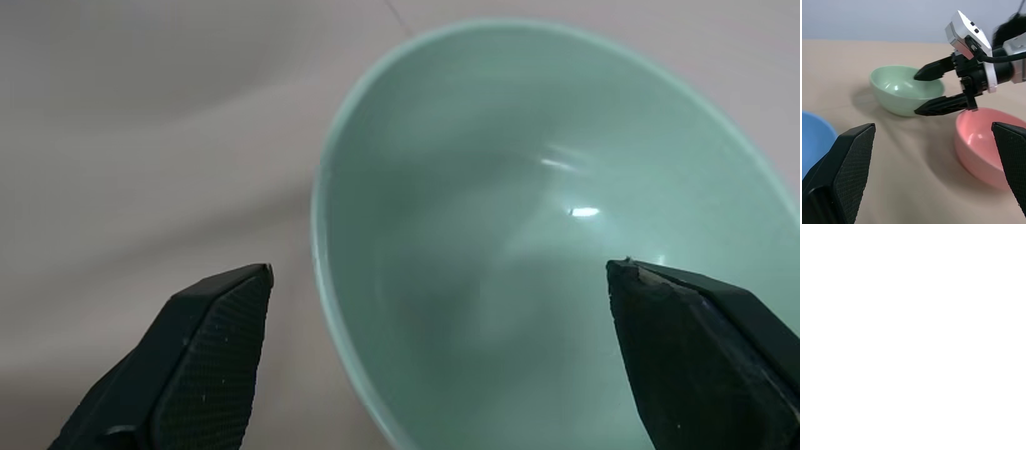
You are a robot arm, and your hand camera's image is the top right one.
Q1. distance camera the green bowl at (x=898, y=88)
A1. approx. 37.6 centimetres

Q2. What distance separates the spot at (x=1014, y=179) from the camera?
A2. approx. 7.8 centimetres

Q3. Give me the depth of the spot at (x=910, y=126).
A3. approx. 30.8 centimetres

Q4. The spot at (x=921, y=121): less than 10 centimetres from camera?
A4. no

